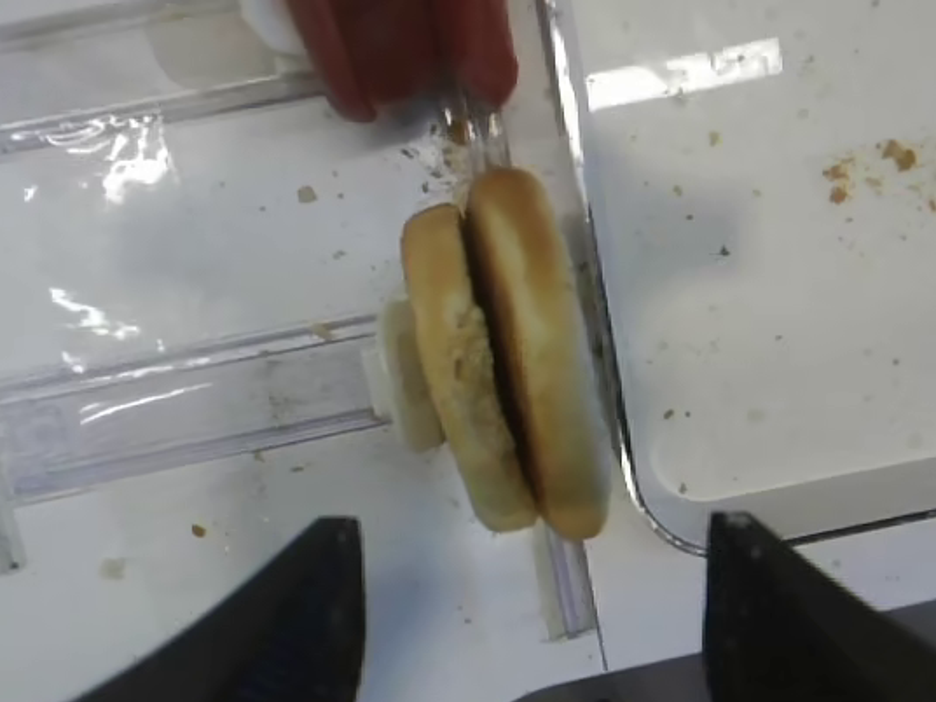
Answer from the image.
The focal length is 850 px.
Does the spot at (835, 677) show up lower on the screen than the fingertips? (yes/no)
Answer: yes
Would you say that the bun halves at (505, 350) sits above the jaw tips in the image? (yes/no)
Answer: yes
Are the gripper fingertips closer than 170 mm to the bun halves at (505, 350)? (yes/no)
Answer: yes
